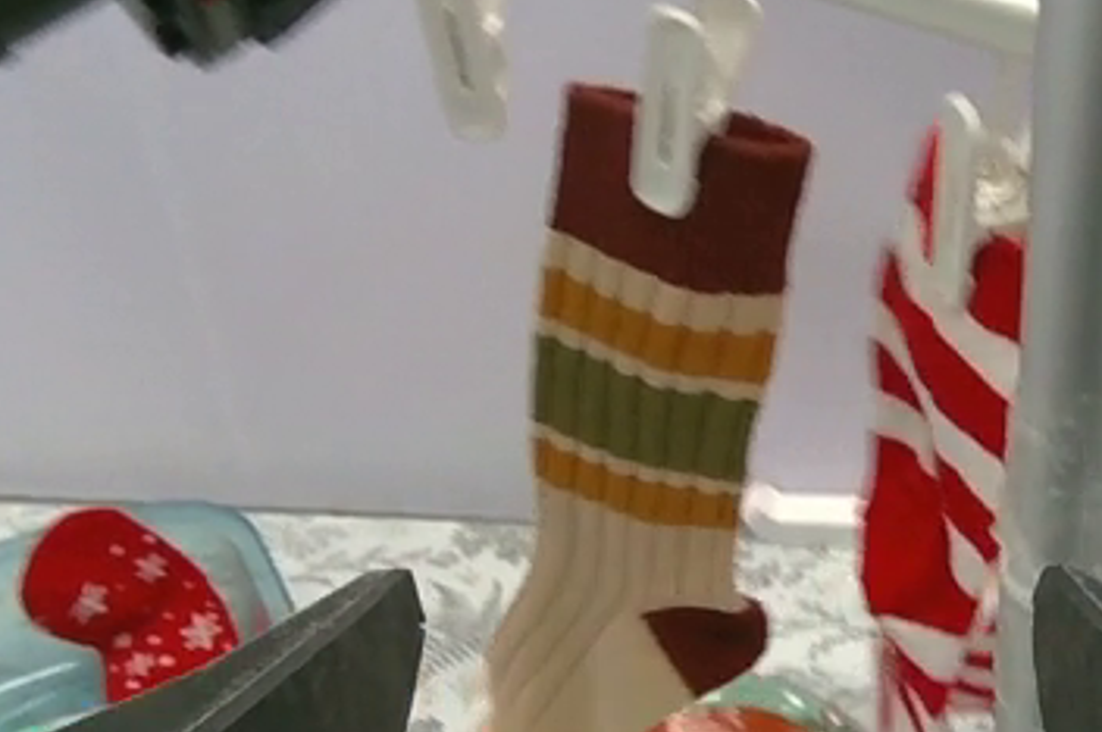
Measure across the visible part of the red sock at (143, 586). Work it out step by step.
Physical size ≈ 7.3 cm
Edges: (82, 645), (179, 552)
Size in the image = √((179 − 82)² + (645 − 552)²) = 134 px
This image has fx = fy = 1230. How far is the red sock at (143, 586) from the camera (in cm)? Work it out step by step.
Distance from the camera = focal length × physical size ÷ size in the image = 1230 × 7.3 ÷ 134 = 67.0 cm
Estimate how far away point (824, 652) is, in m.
0.69
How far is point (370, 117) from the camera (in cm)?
71.2
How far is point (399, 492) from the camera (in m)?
0.85
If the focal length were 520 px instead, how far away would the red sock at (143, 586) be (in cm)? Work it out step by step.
Distance from the camera = focal length × physical size ÷ size in the image = 520 × 7.3 ÷ 134 = 28.3 cm
